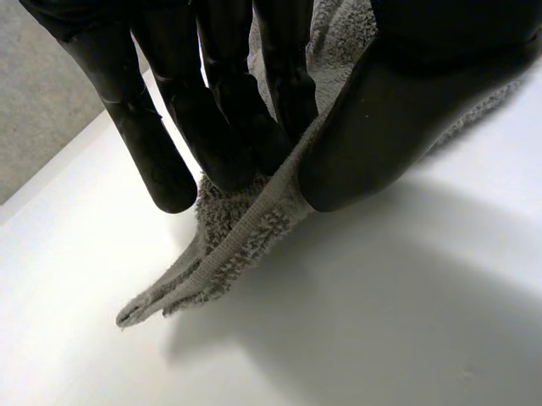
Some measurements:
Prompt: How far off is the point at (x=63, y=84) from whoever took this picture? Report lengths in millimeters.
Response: 555

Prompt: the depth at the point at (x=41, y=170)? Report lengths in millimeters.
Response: 565

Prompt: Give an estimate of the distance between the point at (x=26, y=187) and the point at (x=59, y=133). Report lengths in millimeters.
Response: 108

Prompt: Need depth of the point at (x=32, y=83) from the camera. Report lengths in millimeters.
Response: 533

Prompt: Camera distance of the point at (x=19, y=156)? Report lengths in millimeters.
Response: 552

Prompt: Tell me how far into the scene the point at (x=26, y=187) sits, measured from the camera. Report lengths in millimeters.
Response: 532

